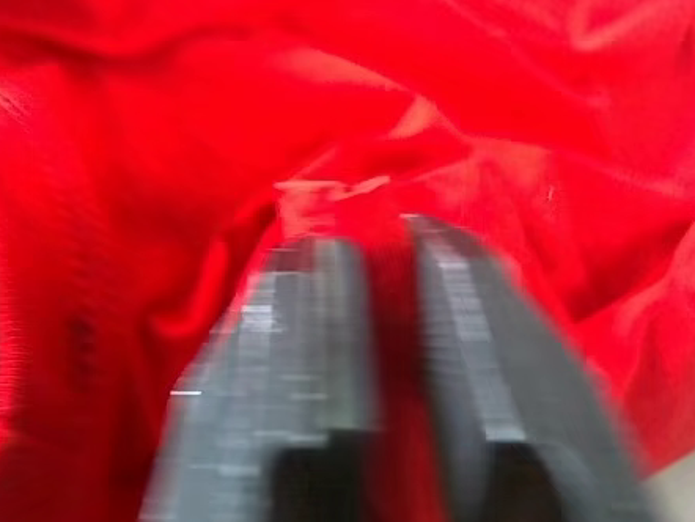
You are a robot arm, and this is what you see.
Operator: How far away does the spot at (197, 252) sit from the point where this was shot?
A) 0.049 m
B) 0.107 m
C) 0.022 m
Robot: B) 0.107 m
Operator: Please tell me the depth of the spot at (206, 236) as seen from the camera.
A) 0.110 m
B) 0.052 m
C) 0.231 m
D) 0.487 m
Robot: A) 0.110 m
Operator: Tell me how far into the scene the spot at (211, 263) sits, measured from the camera.
A) 0.246 m
B) 0.106 m
C) 0.162 m
Robot: B) 0.106 m
